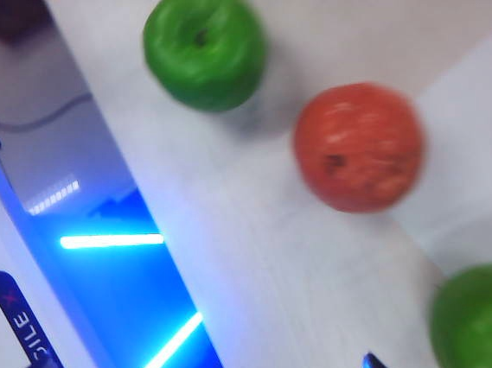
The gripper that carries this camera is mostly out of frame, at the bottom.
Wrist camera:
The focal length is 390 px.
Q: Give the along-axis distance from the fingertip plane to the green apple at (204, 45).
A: 191 millimeters
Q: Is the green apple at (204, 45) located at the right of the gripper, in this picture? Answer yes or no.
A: no
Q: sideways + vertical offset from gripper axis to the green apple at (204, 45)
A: left: 20 millimeters, then up: 40 millimeters
